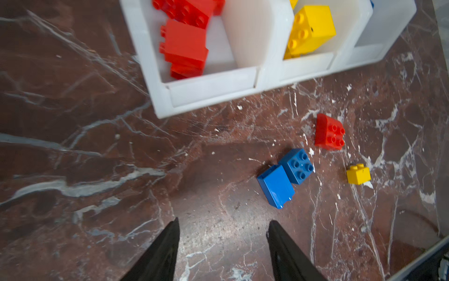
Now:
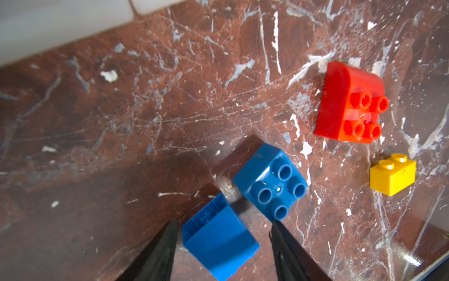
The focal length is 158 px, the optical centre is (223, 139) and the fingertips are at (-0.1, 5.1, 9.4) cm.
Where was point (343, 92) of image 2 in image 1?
[325, 124]
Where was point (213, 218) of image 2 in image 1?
[275, 169]
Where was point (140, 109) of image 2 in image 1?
[247, 120]
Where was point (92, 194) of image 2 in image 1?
[226, 152]
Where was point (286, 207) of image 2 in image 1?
[305, 174]
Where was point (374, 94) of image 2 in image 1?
[337, 126]
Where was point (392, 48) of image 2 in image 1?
[345, 111]
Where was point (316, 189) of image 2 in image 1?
[318, 176]
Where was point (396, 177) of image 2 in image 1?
[359, 173]
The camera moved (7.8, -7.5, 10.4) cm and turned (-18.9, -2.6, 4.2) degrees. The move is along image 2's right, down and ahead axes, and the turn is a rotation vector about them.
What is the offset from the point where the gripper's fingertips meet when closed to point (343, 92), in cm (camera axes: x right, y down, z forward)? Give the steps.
Same point in image 1: (325, 124)
Lens distortion: small
Without the rotation = (325, 124) rotated by (18.9, 2.6, -4.2) degrees = (343, 57)
Disparity in y = 57 - 92 = -35 px
Pixels from centre = 57 - 139 = -82 px
Depth = (focal length * move down - pixels from centre * move ahead) / disparity = (158 * (-7.5) - (-82) * 10.4) / (-35) = (-1185 - (-852.8)) / (-35) = -332.2 / (-35) = 9.5 cm
Right of the camera ~ 7.2 cm
Down from the camera ~ -2.6 cm
From the fingertips = (right, down, depth) - fingertips = (7.2, -2.6, 9.5) - (-0.1, 5.1, 9.4) = (7.3, -7.7, 0.1) cm
Between the fingers? no
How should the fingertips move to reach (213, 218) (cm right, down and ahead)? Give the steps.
Same point in image 1: (275, 169)
Lens distortion: small
Without the rotation = (275, 169) rotated by (18.9, 2.6, -4.2) degrees = (283, 112)
Disparity in y = 112 - 218 = -106 px
Pixels from centre = 112 - 139 = -27 px
Depth = (focal length * move down - pixels from centre * move ahead) / disparity = (158 * (-7.5) - (-27) * 10.4) / (-106) = (-1185 - (-280.8)) / (-106) = -904.2 / (-106) = 8.5 cm
Right of the camera ~ -0.5 cm
Down from the camera ~ 3.9 cm
From the fingertips = (right, down, depth) - fingertips = (-0.5, 3.9, 8.5) - (-0.1, 5.1, 9.4) = (-0.4, -1.2, -0.9) cm
Between the fingers? maybe
